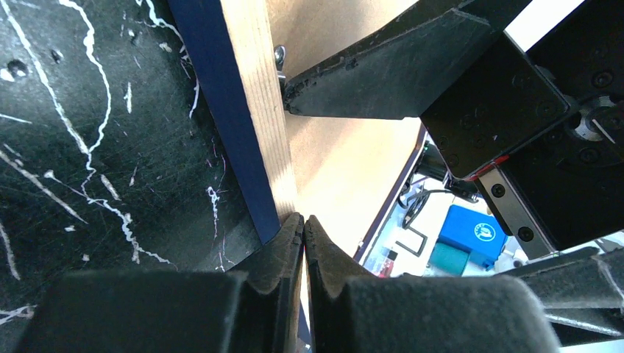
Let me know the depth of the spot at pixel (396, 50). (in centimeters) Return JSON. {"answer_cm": 11.0}
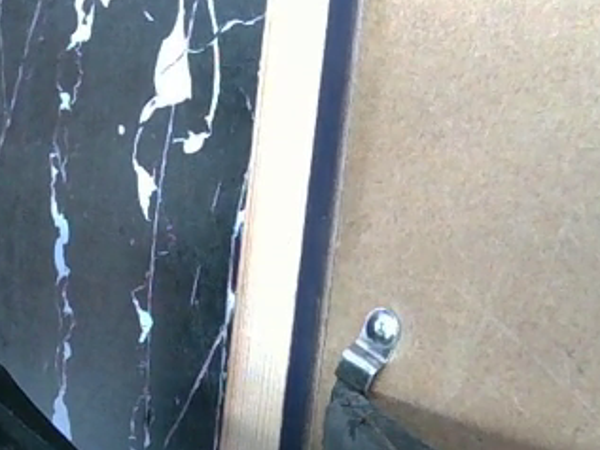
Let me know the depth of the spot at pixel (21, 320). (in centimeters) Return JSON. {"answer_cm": 23.6}
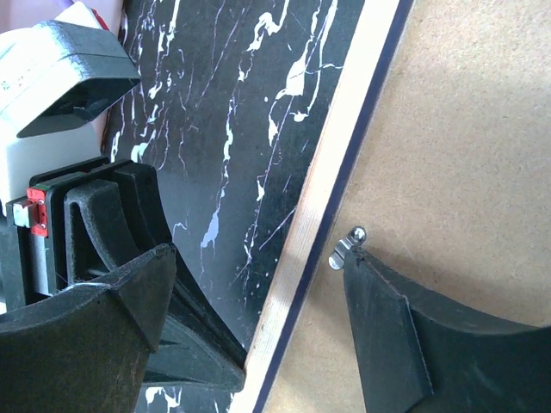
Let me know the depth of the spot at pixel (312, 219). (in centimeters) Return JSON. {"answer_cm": 16.5}
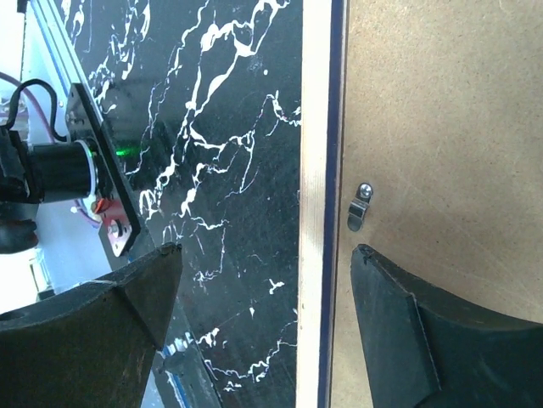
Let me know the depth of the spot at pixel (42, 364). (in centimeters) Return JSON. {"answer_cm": 6.4}
